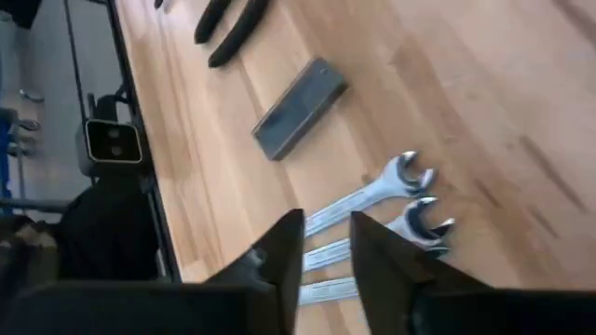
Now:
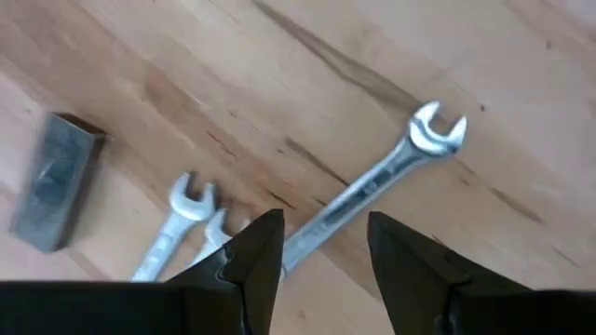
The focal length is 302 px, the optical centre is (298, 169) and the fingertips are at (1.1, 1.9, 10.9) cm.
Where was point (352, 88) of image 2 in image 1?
out of view
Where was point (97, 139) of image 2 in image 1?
[339, 86]
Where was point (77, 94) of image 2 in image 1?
[338, 48]
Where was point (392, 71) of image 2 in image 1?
out of view
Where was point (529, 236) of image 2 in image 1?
out of view
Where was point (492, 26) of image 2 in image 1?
out of view
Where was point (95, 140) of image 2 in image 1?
[337, 87]
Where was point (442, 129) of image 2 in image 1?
out of view
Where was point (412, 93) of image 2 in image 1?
out of view
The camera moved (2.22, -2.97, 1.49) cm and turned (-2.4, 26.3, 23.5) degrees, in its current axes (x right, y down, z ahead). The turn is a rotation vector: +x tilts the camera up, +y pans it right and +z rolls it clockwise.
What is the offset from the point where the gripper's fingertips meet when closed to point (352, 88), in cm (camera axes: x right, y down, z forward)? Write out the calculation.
Match in image 1: out of view, so can't triangulate
Depth by eye ≈ 12.7 cm
Right of the camera = (x − centre x) × depth ÷ focal length = (352 − 298) × 12.7 ÷ 302 = 2.3 cm
Down from the camera = (y − centre y) × depth ÷ focal length = (88 − 169) × 12.7 ÷ 302 = -3.4 cm
From the fingertips = (right, down, depth) − fingertips = (2.3, -3.4, 12.7) − (1.1, 1.9, 10.9) = (1.2, -5.3, 1.8) cm
Between the fingers? no
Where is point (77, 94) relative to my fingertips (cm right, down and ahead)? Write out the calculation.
Match in image 1: (338, 48)
Lens distortion: small
Corrected for the turn = (338, 48) rotated by (2.4, -26.3, -23.5) degrees = (137, 46)
Shift in x = 137 − 77 = 60 px
Pixels from centre = 137 − 298 = -161 px
Depth = (focal length × move right − pixels from centre × move ahead) ÷ shift = (302 × 2.22 − (-161) × 1.49) ÷ 60 = (670.44 − (-239.89)) ÷ 60 = 910.33 ÷ 60 = 15.2 cm
Right of the camera ≈ -11.3 cm
Down from the camera ≈ -3.8 cm
From the fingertips = (right, down, depth) − fingertips = (-11.3, -3.8, 15.2) − (1.1, 1.9, 10.9) = (-12.4, -5.7, 4.3) cm
Between the fingers? no
